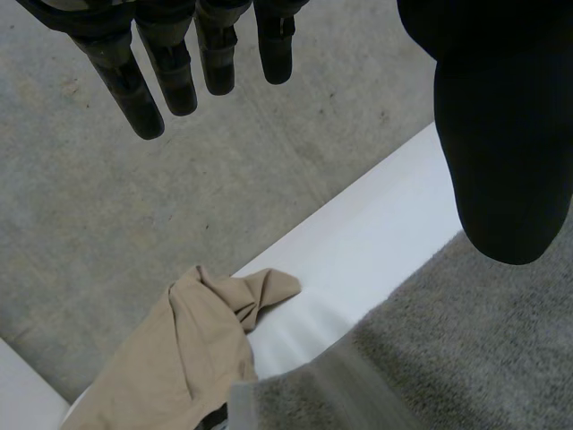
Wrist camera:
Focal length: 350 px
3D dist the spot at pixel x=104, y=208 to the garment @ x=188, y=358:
36.4 cm
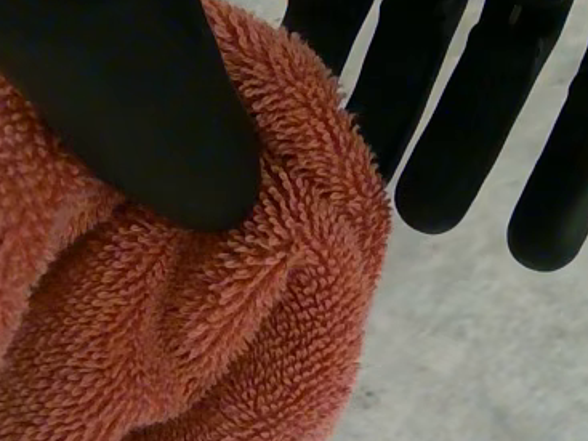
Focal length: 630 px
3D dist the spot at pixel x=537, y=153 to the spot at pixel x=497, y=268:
11.9 cm
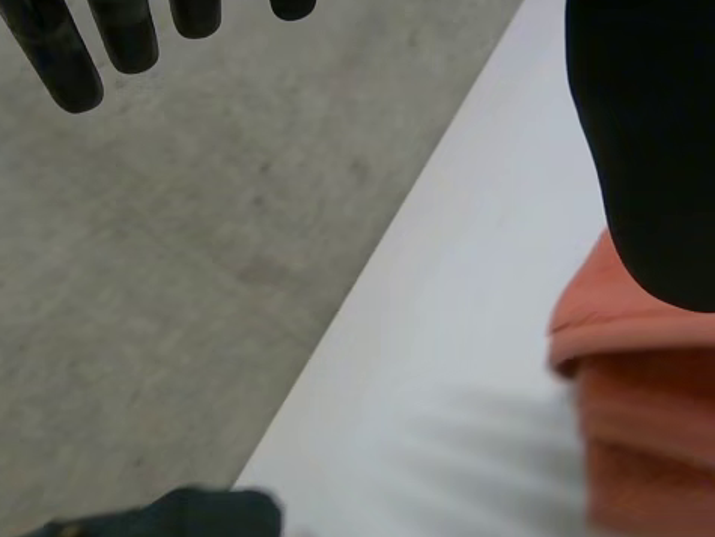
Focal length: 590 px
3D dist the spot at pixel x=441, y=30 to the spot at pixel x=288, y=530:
66.0 cm
